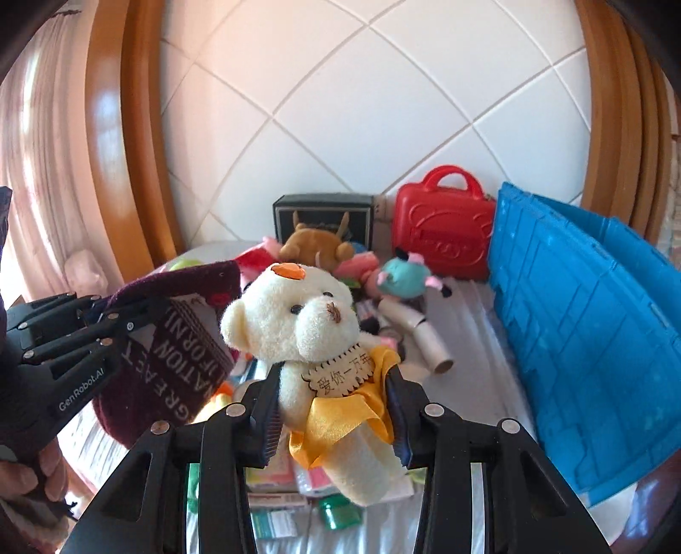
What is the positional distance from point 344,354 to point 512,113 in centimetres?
85.8

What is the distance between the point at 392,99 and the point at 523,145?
1.392 feet

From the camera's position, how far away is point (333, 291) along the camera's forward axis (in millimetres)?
107

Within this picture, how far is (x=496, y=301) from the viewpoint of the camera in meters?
0.523

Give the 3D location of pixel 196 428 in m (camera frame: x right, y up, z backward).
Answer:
(-0.046, -0.045, -0.070)

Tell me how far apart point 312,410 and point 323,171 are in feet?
2.544

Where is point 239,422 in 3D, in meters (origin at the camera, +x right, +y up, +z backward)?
(-0.030, -0.041, -0.071)

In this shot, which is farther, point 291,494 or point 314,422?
point 291,494

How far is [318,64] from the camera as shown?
0.551 meters

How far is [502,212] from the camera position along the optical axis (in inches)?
17.61

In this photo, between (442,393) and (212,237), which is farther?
(212,237)

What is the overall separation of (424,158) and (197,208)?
83.0 centimetres

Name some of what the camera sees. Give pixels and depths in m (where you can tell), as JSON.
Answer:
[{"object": "glossy yellow satin ribbon", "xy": [341, 422], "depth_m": 0.083}, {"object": "bear", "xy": [298, 315], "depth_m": 0.095}, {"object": "crate", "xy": [588, 341]}]

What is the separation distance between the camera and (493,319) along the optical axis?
0.512 metres

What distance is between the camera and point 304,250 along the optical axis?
0.483m

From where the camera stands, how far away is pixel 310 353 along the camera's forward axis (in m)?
0.091

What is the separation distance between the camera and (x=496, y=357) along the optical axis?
0.427 meters

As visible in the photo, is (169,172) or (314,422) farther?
(169,172)
